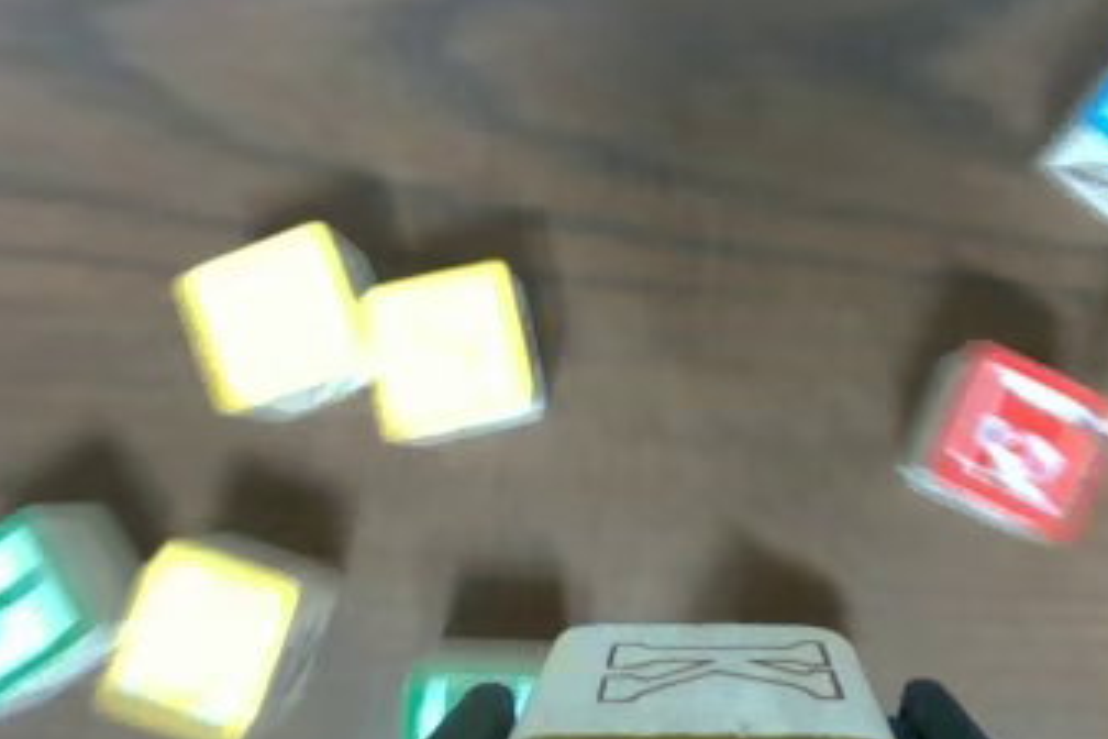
> Width across the yellow block @ [453, 351], please.
3.1cm
> What's the distance to the yellow-bordered cube @ [232, 602] from the camera position?
20.7cm
> How far away from the viewer does the yellow block @ [453, 351] sit?
21.3cm
